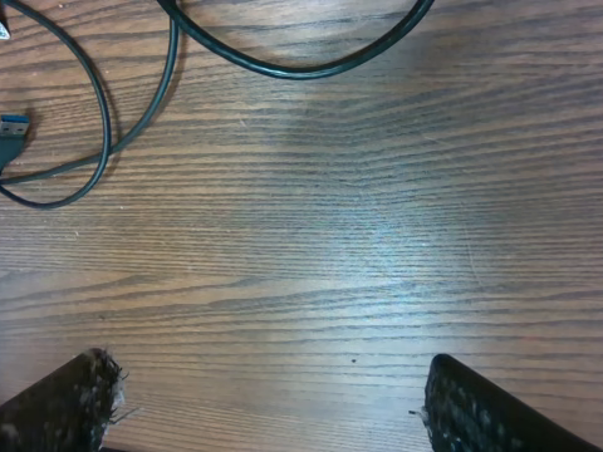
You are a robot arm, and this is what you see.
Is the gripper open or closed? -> The gripper is open.
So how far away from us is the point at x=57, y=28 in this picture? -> 173 millimeters
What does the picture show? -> Two dark, frayed gripper fingers are spread apart over a wood-grain surface, with black cables and a blue-tongued USB plug toward the top and left.
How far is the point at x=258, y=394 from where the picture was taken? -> 276 millimeters
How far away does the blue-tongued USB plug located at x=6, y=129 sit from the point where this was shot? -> 202 millimeters
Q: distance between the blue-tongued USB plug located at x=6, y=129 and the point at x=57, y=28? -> 65 millimeters
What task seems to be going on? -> Possibly handling a cable, but it's unclear.
